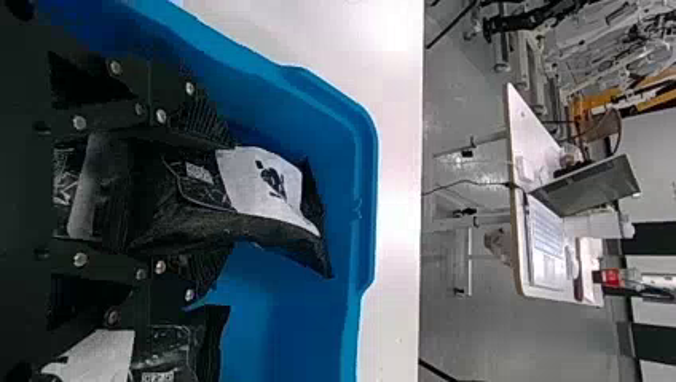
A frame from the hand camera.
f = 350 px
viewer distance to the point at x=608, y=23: 395.2 centimetres
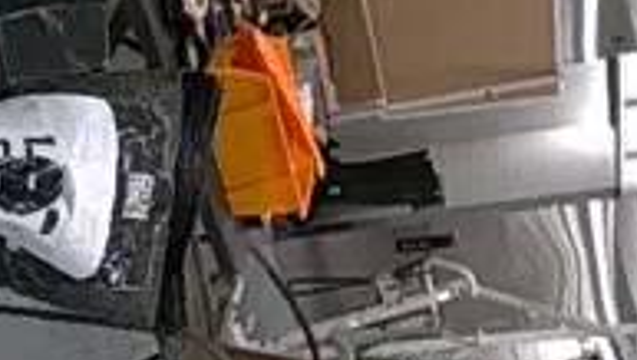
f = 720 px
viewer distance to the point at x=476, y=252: 489.7 centimetres
